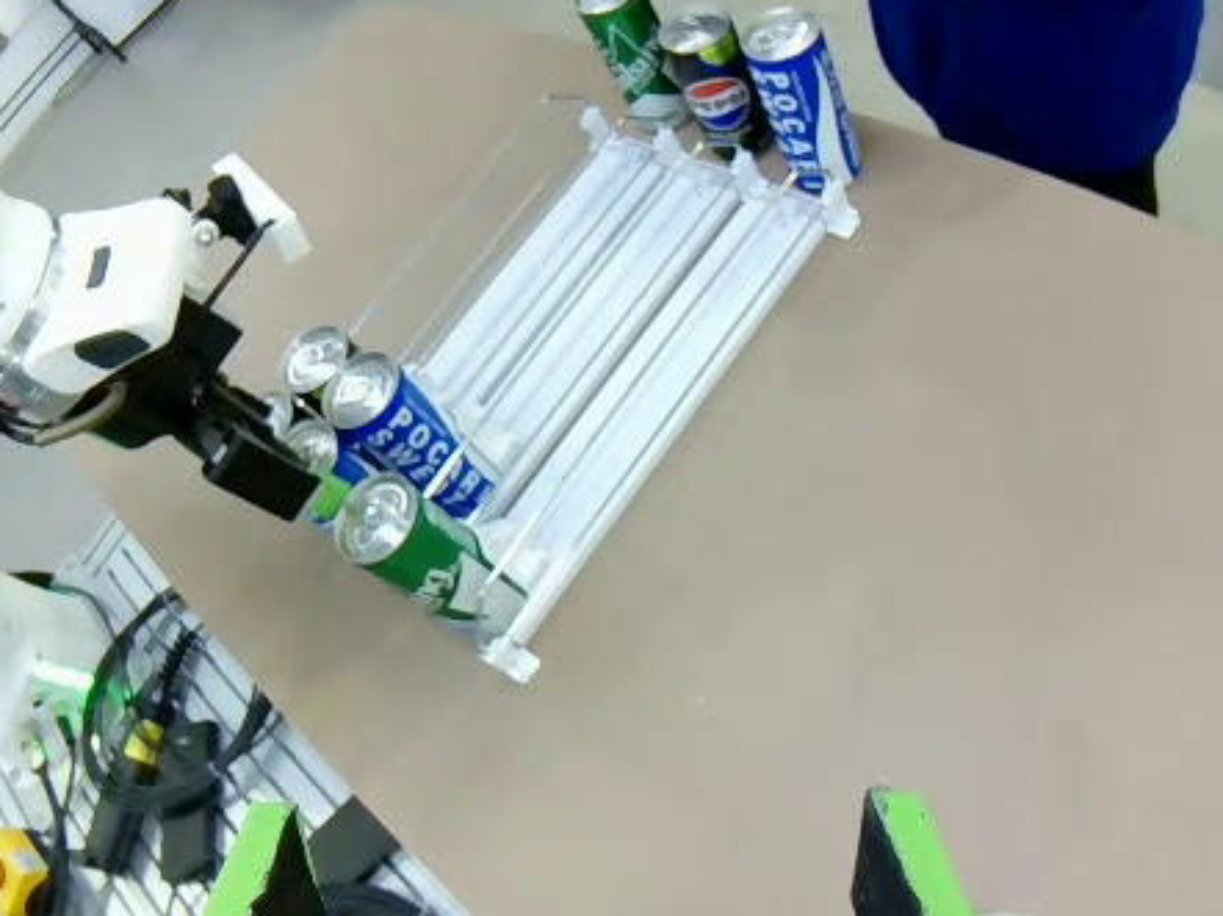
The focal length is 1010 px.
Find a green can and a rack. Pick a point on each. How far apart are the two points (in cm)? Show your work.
Green can: at (394, 532), depth ≈ 51.0 cm
Rack: at (571, 350), depth ≈ 69.2 cm
Offset in the image plane ≈ 14.7 cm
Depth offset = 69.2 − 51.0 = 18.2 cm
Distance = √(offset in the image plane² + depth offset²) = √(14.7² + 18.2²) = 23.4 cm
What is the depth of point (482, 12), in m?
2.507
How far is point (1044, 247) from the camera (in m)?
0.589
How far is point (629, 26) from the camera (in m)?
0.661
